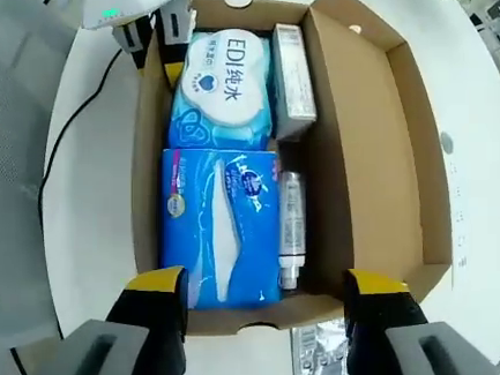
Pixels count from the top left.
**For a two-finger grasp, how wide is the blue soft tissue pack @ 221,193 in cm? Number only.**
9.2

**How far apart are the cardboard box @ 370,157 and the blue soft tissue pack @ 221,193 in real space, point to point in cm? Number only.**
12.8

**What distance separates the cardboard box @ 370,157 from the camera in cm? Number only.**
19.5

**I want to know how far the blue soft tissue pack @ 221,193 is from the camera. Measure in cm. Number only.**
18.6

